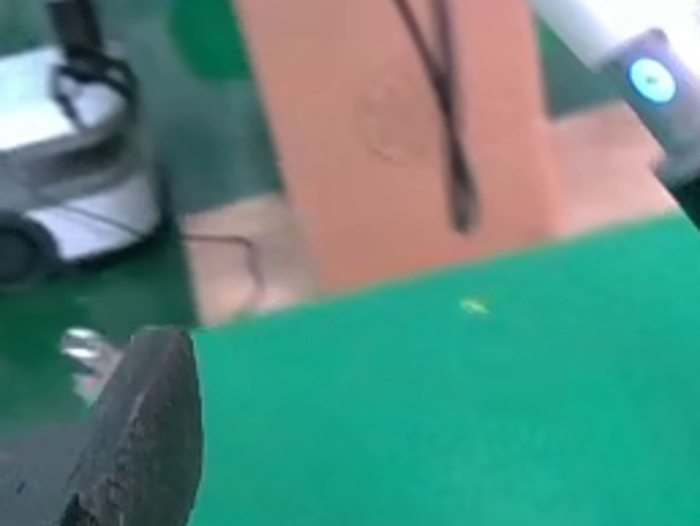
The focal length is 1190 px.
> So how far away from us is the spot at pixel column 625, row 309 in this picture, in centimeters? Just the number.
79.9
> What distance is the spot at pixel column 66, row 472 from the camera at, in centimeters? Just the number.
11.8
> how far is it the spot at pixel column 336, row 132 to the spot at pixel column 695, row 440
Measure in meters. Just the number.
1.033
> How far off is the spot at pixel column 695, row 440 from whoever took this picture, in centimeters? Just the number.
68.3
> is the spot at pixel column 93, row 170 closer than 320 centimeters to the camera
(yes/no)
Yes.
